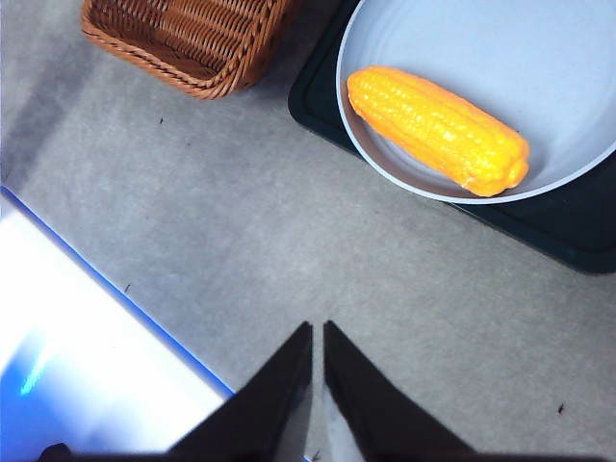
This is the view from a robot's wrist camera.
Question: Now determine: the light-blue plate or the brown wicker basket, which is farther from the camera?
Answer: the brown wicker basket

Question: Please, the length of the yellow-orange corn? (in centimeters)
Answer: about 13.4 centimeters

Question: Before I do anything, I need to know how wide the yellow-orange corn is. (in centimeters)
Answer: about 4.6 centimeters

